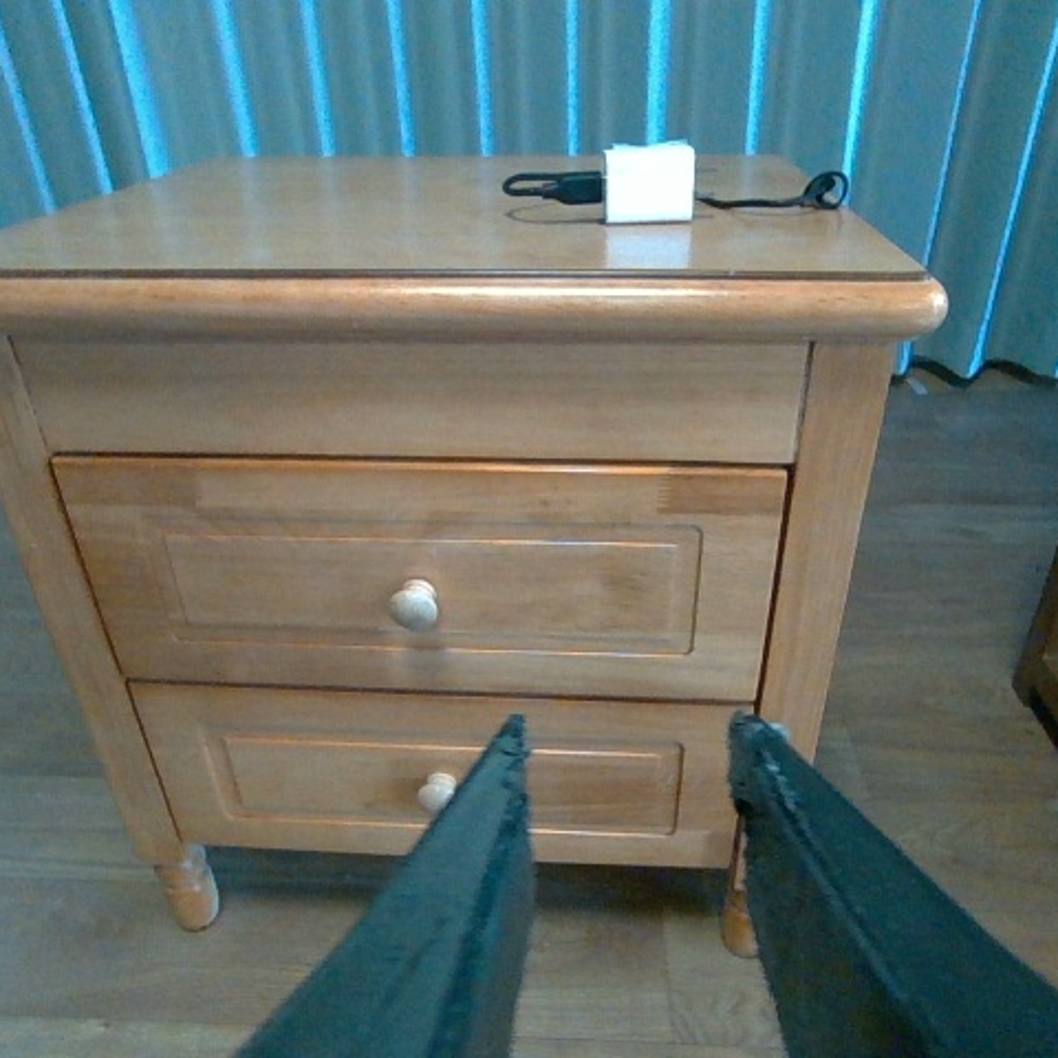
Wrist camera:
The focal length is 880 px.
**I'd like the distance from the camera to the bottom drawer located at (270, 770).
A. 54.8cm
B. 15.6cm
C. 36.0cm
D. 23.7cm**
A

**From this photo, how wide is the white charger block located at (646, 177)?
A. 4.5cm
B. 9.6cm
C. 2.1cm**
A

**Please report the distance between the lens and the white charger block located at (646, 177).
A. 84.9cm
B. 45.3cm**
B

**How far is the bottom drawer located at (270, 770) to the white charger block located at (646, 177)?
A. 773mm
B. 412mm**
B

